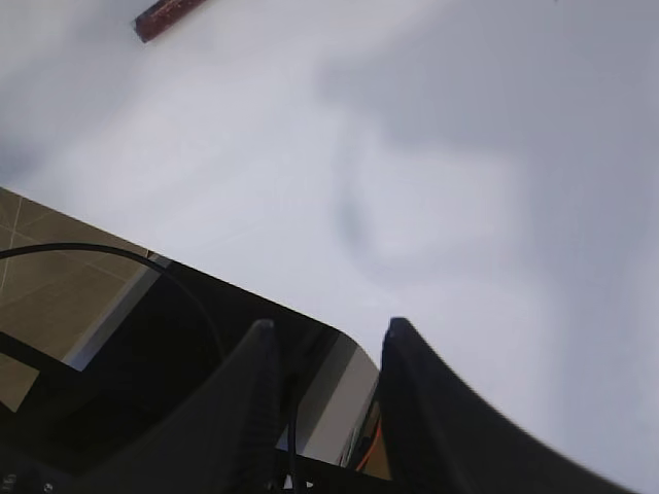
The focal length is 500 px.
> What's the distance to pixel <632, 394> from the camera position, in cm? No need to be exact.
The camera is 29 centimetres from pixel <632, 394>.
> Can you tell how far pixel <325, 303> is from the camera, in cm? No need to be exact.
About 32 centimetres.
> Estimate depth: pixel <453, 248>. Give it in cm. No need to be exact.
Roughly 30 centimetres from the viewpoint.
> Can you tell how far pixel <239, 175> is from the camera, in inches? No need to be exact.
The depth is 13 inches.
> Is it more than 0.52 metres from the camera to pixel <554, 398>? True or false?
False.
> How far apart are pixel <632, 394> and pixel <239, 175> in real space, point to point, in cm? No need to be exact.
I'd say 27 centimetres.
